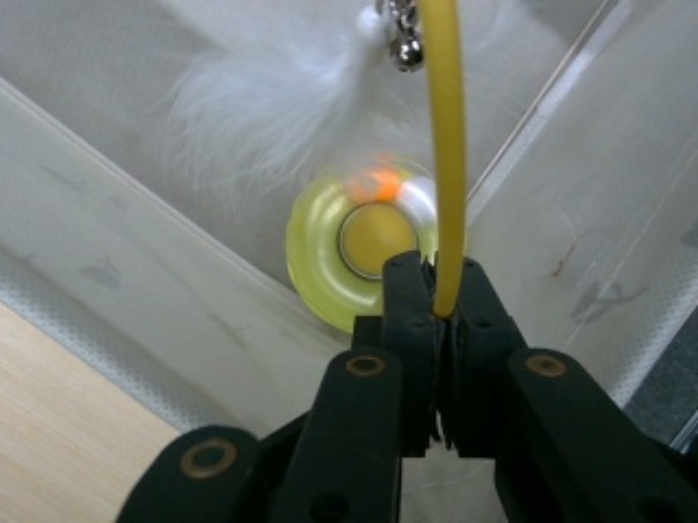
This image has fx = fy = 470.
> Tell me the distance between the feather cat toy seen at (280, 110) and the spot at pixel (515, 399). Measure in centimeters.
24.2 cm
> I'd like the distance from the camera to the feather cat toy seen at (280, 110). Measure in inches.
10.8 in
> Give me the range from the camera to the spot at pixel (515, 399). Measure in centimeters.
6.7 cm
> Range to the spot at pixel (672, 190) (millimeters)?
114 mm
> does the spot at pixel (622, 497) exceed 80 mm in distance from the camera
Nope
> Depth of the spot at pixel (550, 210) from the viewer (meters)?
0.182 m
